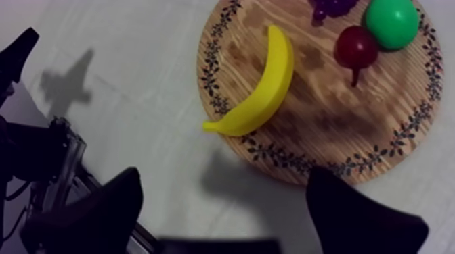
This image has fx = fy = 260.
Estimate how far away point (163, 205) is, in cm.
33.1
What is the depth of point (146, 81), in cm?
36.7
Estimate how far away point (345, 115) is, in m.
0.273
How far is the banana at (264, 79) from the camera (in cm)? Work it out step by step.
True size ≈ 12.7 cm
Edges: (227, 135), (290, 41)
Apparent size = √((290 − 227)² + (135 − 41)²) = 113 px
Distance from the camera = focal length × true size / apparent size = 260 × 12.7 / 113 = 29.2 cm
